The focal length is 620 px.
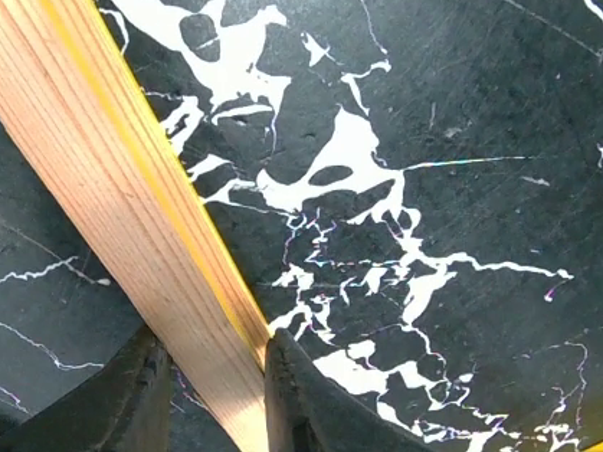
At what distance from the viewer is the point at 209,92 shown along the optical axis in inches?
4.76

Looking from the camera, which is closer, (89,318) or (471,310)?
(89,318)

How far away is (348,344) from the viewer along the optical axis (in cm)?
17.4

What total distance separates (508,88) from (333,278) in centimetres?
5.9

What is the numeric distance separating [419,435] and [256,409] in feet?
0.262

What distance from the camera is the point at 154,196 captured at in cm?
11.1

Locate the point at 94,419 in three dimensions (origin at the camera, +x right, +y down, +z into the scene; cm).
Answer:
(-2.9, 2.7, 8.4)

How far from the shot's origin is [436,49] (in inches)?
5.21

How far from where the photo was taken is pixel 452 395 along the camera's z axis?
0.667 ft

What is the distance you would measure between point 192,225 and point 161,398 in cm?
3.4

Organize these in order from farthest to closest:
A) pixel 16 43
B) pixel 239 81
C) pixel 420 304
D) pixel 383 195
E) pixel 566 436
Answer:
pixel 566 436 > pixel 420 304 > pixel 383 195 > pixel 239 81 > pixel 16 43

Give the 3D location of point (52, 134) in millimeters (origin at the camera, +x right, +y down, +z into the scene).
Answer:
(-42, -16, 102)

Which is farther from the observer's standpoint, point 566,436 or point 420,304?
point 566,436

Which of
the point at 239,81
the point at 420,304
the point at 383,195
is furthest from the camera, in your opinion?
the point at 420,304

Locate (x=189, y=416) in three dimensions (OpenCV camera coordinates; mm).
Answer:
(-32, 54, 170)

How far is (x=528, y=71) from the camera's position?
5.62 inches

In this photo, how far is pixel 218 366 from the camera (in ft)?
0.461

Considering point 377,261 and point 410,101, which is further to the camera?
point 377,261

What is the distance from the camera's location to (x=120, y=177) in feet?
0.354

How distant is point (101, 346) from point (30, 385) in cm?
2.1

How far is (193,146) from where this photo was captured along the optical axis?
0.413 feet

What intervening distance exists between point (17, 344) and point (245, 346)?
0.054m

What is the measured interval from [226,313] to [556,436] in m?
0.166
